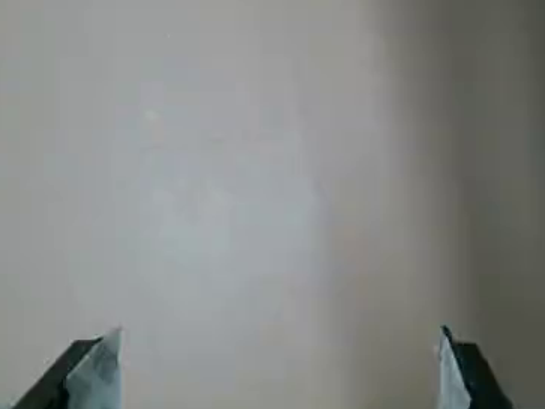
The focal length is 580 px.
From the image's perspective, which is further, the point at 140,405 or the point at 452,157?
the point at 140,405

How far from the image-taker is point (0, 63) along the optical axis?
0.562 meters

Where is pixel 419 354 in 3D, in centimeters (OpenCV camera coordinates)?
(15.6, 15.7, 61.9)

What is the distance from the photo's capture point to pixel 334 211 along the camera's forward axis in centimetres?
58.1

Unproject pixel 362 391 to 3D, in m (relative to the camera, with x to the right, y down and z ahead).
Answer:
(0.098, 0.200, 0.637)

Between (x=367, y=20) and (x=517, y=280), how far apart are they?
0.303m

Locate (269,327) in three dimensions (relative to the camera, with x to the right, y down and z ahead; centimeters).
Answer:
(-0.2, 12.7, 62.2)

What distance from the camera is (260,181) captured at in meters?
0.577

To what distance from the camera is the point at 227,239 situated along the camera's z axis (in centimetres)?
59.7

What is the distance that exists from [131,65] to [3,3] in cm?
13.0

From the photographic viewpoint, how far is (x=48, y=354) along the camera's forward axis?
650mm

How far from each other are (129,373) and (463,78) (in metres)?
0.462

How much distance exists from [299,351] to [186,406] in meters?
0.141

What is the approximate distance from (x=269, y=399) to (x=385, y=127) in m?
0.319

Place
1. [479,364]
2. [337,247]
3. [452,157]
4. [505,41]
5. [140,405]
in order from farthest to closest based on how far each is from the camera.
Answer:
[140,405]
[337,247]
[452,157]
[505,41]
[479,364]

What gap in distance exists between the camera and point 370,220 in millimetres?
580

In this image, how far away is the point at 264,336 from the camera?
0.626 m

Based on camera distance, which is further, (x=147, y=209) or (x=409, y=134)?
(x=147, y=209)

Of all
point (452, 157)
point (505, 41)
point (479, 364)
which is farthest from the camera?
point (452, 157)

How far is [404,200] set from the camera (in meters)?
0.572

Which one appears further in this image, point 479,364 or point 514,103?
point 514,103

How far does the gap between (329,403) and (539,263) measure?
0.267 metres

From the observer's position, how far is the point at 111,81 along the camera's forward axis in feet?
1.835
